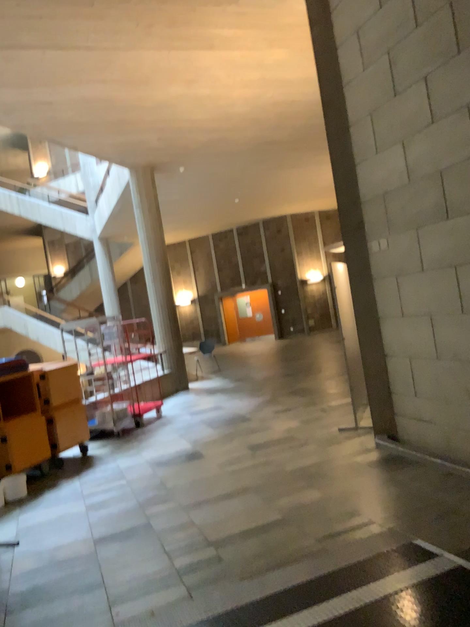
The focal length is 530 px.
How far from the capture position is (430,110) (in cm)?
423

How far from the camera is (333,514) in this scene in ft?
12.6

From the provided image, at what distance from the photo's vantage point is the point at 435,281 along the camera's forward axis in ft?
14.7

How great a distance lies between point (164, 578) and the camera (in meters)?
3.33

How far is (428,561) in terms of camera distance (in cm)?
297

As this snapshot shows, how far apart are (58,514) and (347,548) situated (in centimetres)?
277

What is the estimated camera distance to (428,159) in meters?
4.36

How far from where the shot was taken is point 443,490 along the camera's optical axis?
3.95 meters

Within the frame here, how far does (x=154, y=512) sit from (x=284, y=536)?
1.34 meters

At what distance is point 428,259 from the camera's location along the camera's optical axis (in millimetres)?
4531

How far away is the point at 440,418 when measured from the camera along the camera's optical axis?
4.59 meters

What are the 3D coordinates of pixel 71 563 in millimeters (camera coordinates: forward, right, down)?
(3750, -1176, 1794)

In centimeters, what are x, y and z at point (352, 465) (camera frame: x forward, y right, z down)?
(480, 106, 140)

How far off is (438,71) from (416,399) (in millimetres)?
2803

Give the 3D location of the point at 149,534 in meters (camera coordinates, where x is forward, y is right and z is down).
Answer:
(4.04, -0.67, 1.71)
